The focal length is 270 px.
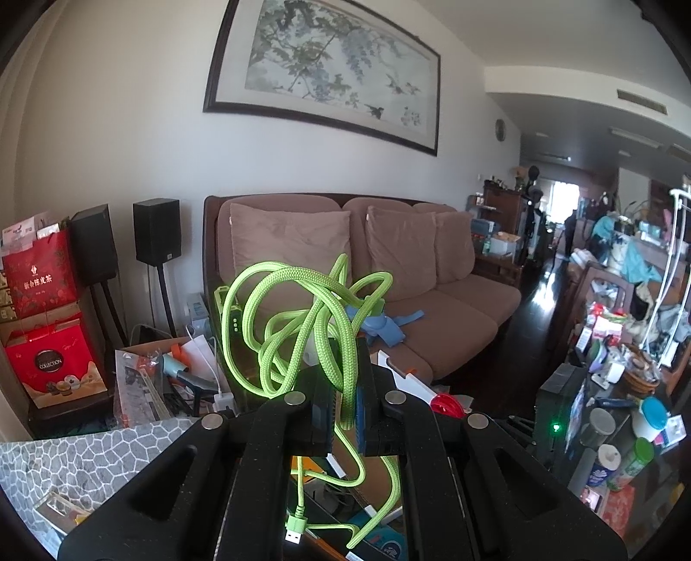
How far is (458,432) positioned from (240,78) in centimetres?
137.3

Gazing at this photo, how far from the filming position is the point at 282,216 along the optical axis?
105.4 centimetres

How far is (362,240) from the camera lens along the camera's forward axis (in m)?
1.338

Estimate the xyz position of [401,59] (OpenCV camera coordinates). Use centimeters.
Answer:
(41.6, -156.1, 140.2)

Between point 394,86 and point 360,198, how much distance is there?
0.918 meters

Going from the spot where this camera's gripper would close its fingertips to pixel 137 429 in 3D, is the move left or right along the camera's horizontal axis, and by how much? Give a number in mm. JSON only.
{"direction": "left", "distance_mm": 365}

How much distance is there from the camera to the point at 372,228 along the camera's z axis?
134.3 cm

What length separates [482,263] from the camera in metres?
1.971

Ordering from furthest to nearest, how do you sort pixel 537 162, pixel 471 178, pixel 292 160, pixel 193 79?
1. pixel 537 162
2. pixel 471 178
3. pixel 292 160
4. pixel 193 79

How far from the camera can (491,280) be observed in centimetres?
184.5

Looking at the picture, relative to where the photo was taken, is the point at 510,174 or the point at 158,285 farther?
the point at 510,174

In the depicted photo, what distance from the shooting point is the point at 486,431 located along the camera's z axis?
6.2 centimetres

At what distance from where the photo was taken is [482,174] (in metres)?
2.547

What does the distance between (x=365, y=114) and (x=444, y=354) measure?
139.2 cm

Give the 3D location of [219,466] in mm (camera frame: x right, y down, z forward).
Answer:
(-35, 53, 55)

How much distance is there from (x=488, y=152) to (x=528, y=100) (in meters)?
0.930

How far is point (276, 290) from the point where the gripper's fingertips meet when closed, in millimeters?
875

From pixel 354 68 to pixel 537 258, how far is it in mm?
3876

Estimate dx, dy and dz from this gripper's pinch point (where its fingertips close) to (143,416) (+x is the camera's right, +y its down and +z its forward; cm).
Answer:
(-52.1, 32.5, 34.5)

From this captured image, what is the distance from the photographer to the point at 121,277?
851mm

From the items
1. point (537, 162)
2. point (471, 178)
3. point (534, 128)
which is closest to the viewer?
point (471, 178)

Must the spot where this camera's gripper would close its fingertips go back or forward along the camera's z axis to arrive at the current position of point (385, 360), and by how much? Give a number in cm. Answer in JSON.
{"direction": "forward", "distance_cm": 33.0}

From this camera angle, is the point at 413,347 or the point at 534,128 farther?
the point at 534,128

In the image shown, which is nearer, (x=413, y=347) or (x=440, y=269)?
(x=413, y=347)

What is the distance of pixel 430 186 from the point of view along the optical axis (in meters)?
1.977

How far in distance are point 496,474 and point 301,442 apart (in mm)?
57

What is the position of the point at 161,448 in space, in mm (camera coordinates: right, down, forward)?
(-300, 281, 295)
